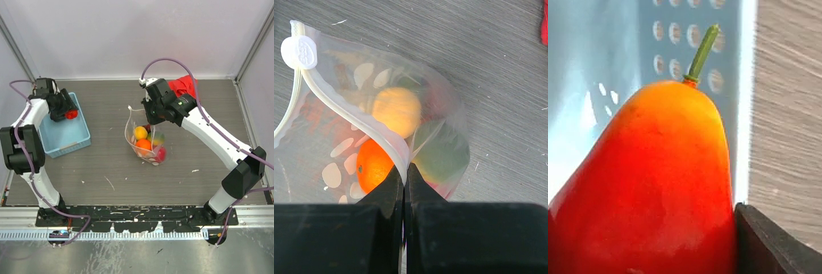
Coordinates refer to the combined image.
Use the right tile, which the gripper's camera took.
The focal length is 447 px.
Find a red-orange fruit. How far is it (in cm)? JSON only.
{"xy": [643, 216], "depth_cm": 11.6}
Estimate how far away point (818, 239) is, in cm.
31.4
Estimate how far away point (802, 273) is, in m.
0.09
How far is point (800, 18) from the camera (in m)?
0.25
